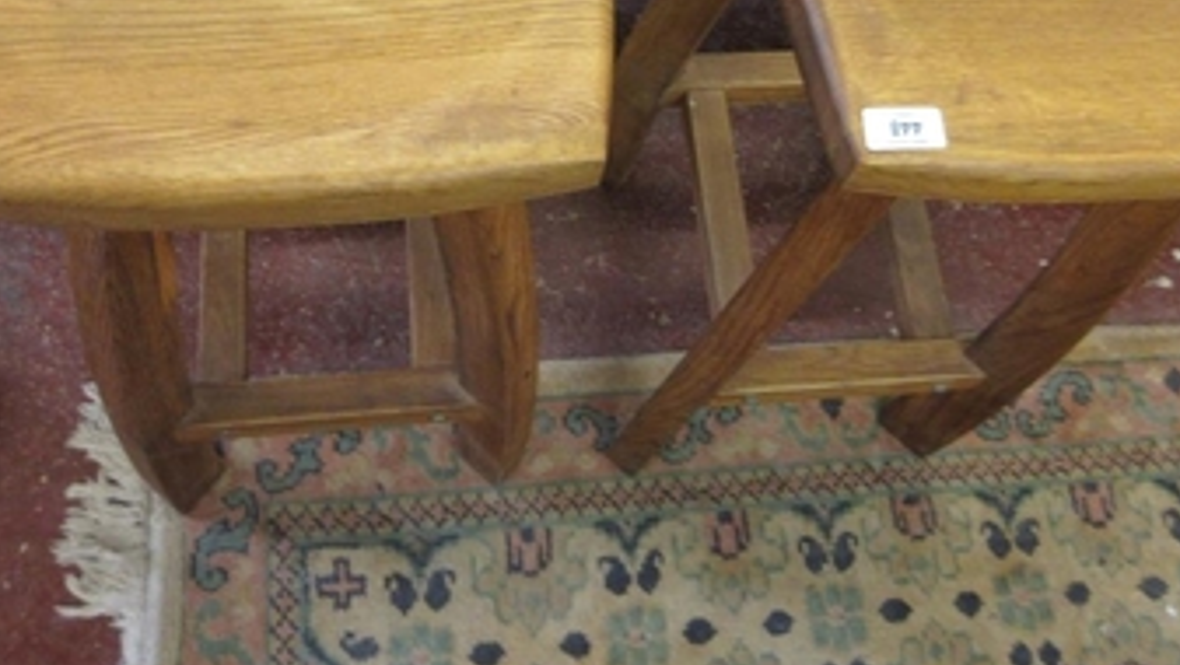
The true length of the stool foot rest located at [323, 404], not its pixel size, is 0.24 m.
